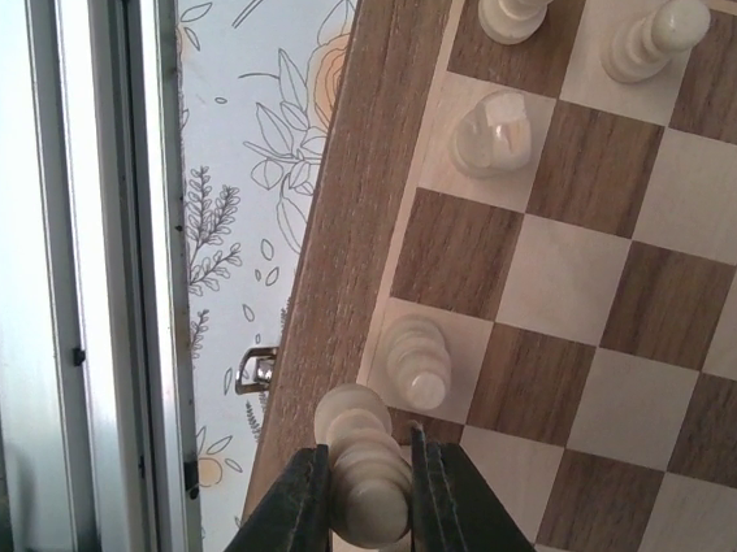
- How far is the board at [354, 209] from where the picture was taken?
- 15.1cm
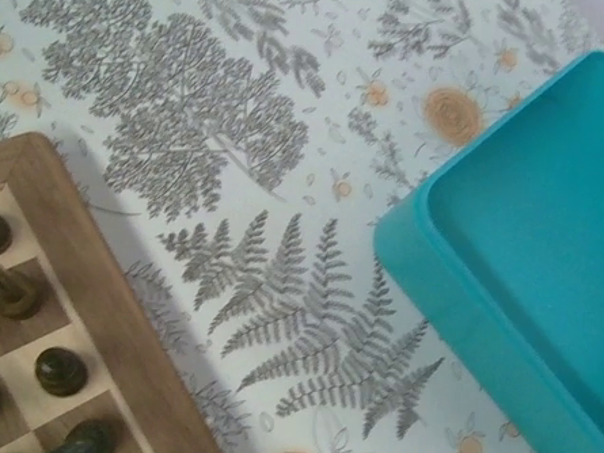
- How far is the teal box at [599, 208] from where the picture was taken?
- 36.1cm
